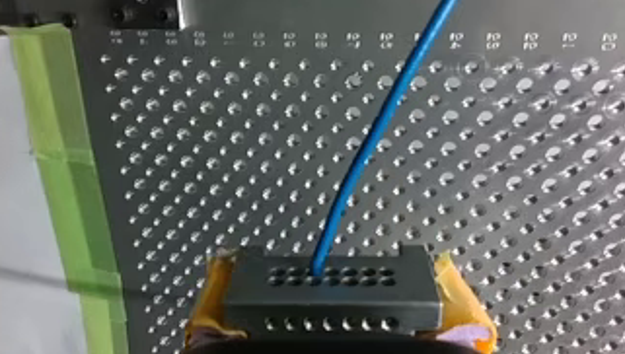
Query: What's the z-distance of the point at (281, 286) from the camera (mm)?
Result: About 114 millimetres
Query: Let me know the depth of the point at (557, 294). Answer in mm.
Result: About 377 millimetres
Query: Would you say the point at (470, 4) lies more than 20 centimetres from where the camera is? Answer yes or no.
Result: Yes
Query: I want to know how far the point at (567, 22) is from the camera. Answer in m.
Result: About 0.32 metres
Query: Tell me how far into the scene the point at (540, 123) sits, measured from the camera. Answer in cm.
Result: About 34 centimetres
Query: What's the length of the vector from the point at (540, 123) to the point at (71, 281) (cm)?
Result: About 38 centimetres
